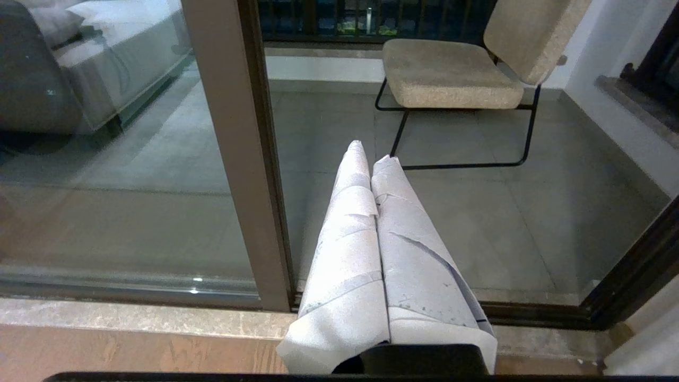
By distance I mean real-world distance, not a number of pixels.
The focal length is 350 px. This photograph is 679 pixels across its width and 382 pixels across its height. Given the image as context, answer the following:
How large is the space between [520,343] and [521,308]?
0.363 ft

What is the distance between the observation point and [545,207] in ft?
4.73

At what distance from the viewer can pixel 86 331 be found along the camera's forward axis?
39.86 inches

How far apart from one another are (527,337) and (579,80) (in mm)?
1648

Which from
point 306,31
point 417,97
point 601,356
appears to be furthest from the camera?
point 306,31

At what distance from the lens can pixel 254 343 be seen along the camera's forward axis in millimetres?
985

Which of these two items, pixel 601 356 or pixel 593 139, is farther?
pixel 593 139

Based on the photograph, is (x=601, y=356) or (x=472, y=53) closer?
(x=601, y=356)

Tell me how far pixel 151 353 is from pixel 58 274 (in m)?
0.41

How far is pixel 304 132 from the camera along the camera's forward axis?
186.0 cm

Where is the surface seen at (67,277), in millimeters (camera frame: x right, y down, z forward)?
(-846, 246, 1063)

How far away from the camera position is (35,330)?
1020 millimetres

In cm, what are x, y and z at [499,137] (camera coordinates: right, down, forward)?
(83.3, -31.5, 179.1)

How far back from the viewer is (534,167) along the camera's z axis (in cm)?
161.7

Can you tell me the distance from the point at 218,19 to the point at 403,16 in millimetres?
1826

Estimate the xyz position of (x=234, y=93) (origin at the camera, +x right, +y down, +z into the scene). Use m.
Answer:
(-0.179, -0.178, 0.587)

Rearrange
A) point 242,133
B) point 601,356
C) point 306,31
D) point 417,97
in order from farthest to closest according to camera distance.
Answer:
point 306,31 → point 417,97 → point 601,356 → point 242,133

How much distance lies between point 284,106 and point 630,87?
1.75 m

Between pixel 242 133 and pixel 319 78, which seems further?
pixel 319 78

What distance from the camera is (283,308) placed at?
41.14 inches

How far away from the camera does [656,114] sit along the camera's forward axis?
1413mm

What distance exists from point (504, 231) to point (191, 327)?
1164mm

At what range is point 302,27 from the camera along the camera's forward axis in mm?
2120
